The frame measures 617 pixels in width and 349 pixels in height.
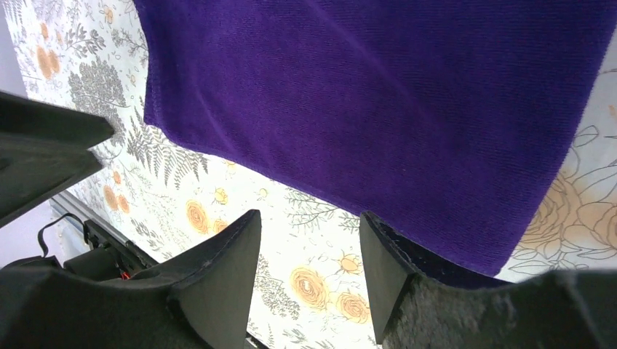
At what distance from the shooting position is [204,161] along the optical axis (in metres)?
0.298

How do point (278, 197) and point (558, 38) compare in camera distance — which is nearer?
point (558, 38)

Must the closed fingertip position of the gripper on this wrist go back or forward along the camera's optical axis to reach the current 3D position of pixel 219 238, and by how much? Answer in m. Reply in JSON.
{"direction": "back", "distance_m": 0.044}

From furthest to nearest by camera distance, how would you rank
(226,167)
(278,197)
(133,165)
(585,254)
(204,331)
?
(133,165)
(226,167)
(278,197)
(585,254)
(204,331)

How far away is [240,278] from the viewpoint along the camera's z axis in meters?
0.104

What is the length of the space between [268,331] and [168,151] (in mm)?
213

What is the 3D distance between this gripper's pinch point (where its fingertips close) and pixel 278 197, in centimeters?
10.8

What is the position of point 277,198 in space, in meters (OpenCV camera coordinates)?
(-0.027, 0.016, 0.256)

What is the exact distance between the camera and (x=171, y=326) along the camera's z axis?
0.186ft

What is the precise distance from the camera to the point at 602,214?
13.9cm

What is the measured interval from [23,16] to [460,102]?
0.606 metres

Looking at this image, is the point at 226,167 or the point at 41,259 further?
the point at 41,259

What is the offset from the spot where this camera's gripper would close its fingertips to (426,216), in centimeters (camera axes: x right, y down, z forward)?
(6.1, 0.3, 1.6)

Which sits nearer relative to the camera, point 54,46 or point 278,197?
point 278,197

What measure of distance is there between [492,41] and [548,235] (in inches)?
3.83

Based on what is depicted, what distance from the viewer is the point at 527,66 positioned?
125mm

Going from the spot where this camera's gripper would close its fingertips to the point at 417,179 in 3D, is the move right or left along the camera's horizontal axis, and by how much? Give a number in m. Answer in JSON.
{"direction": "right", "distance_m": 0.056}

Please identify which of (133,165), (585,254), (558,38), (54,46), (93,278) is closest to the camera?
(558,38)

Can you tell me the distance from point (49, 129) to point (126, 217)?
0.288 metres

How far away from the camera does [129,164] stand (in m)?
0.391

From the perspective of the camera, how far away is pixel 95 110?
404mm

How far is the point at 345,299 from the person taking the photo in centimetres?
24.4

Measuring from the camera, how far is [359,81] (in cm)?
17.0

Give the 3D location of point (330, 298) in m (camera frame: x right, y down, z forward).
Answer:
(0.016, 0.097, 0.253)

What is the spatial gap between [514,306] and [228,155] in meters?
0.227

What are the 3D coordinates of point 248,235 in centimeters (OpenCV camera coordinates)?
(-2.3, 2.1, 11.6)

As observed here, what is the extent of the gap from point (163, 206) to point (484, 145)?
347 millimetres
